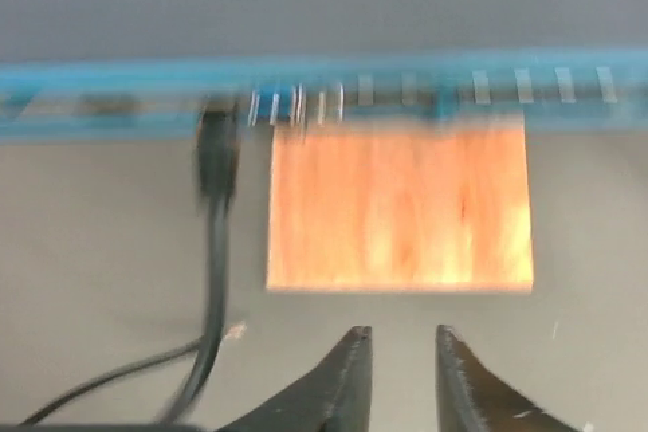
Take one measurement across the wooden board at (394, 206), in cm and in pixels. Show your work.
Physical span ≈ 22.2 cm
Edges: (271, 206), (529, 206)
Apparent span = 529 − 271 = 258 px
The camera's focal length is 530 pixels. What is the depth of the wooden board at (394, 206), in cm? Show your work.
Depth = focal length × physical span ÷ apparent span = 530 × 22.2 ÷ 258 = 45.6 cm
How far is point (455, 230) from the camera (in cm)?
45.0
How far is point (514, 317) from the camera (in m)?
0.45
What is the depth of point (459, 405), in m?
0.09
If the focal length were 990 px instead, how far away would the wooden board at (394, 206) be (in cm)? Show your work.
Depth = focal length × physical span ÷ apparent span = 990 × 22.2 ÷ 258 = 85.2 cm
